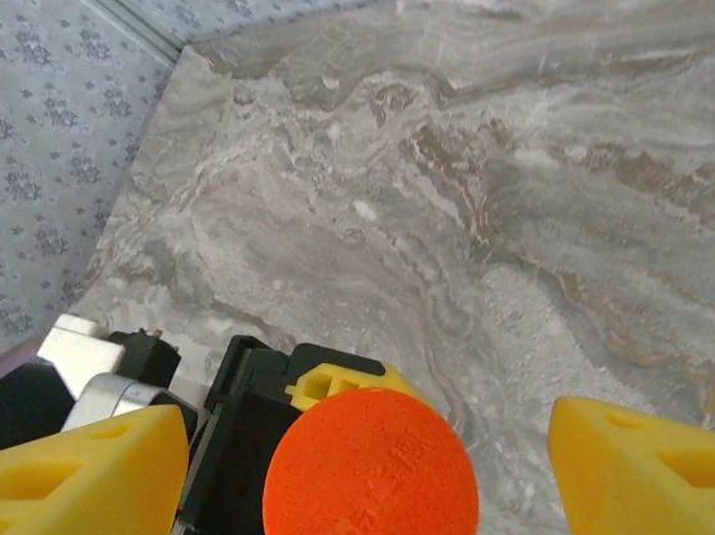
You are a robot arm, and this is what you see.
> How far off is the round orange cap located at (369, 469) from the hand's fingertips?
My estimate: 1.1 in.
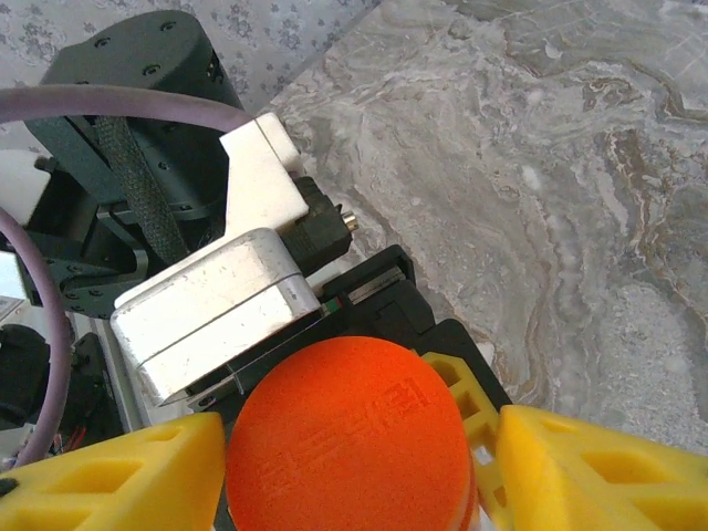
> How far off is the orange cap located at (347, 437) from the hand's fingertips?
My estimate: 0.4 in.
